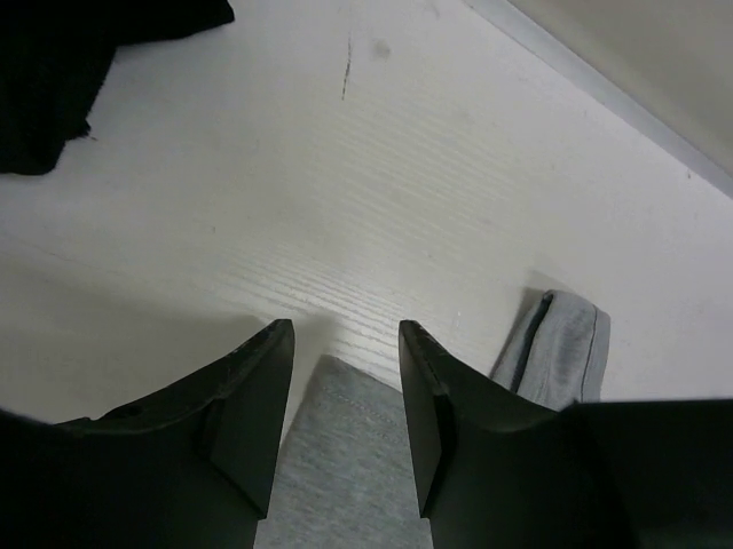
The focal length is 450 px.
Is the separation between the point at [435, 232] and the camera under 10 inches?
yes

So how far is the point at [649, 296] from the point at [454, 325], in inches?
roughly 5.4 inches

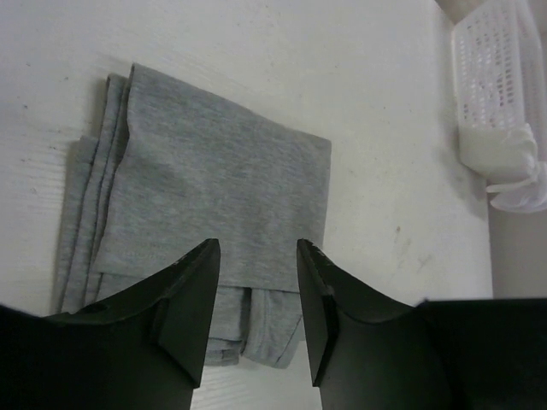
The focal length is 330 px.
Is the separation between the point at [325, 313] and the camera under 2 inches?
no

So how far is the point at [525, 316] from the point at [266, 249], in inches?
roughly 8.9 inches

